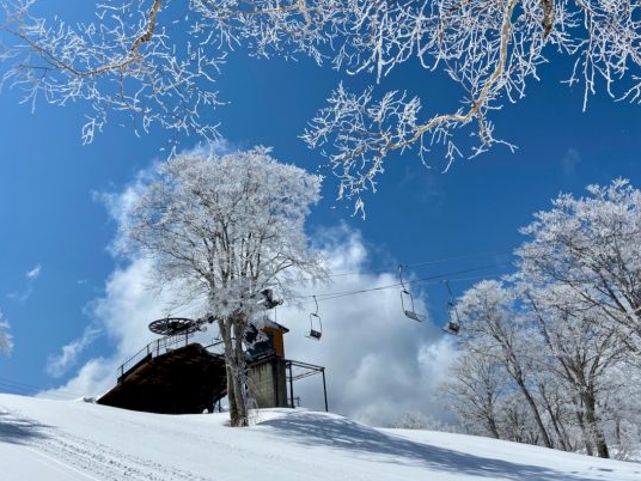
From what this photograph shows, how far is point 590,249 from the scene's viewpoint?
19.1 metres

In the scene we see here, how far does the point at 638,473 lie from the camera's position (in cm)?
1350

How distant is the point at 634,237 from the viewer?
18.7m

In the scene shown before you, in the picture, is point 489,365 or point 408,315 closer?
point 408,315

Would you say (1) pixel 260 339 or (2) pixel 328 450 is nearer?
(2) pixel 328 450

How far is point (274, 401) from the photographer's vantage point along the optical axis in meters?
25.0

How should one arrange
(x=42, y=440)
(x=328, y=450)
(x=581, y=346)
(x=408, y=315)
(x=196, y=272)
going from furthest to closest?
(x=581, y=346) > (x=196, y=272) > (x=408, y=315) > (x=328, y=450) > (x=42, y=440)

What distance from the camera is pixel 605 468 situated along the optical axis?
1414 centimetres

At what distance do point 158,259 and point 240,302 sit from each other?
143 inches

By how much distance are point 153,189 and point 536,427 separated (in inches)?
1384

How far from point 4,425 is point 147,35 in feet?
31.7

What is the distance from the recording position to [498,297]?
29.5m

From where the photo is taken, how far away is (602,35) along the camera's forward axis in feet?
11.9

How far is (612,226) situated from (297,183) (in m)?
12.3

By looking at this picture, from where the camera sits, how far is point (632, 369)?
2449cm

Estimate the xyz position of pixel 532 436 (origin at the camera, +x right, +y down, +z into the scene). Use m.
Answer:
(17.15, 15.83, 40.25)

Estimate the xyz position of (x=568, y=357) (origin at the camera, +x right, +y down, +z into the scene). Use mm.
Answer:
(12598, 5936, 25406)

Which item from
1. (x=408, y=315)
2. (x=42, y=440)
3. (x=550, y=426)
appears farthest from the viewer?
(x=550, y=426)

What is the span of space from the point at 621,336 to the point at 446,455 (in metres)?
9.00

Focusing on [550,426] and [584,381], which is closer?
[584,381]

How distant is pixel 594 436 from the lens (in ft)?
80.8

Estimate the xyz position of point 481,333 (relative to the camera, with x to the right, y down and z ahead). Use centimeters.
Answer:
(937, 542, 2920)

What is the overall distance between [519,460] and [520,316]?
15.6m
